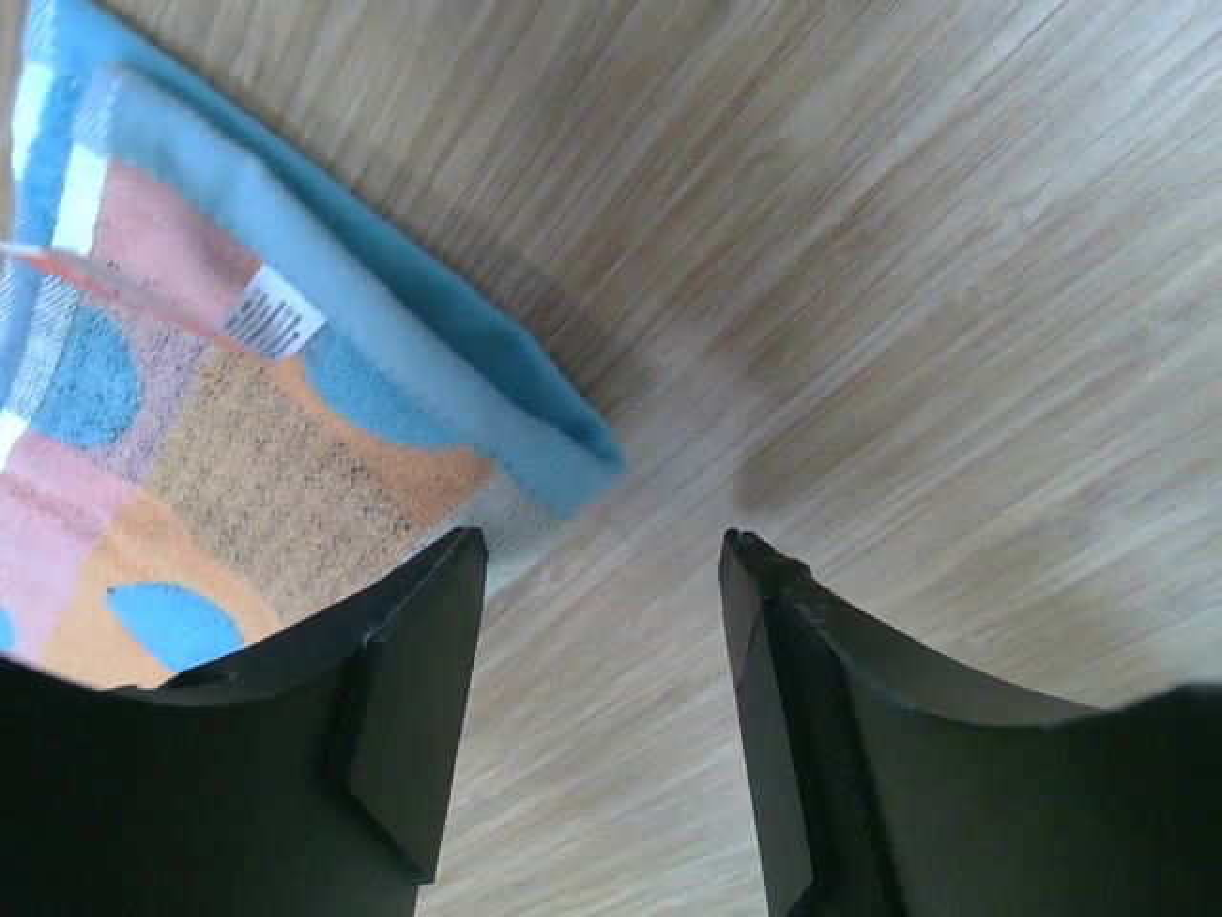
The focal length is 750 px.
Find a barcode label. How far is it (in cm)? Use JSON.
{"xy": [273, 319], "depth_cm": 14.6}
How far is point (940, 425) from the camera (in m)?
0.136
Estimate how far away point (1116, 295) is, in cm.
11.7
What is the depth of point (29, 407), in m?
0.179
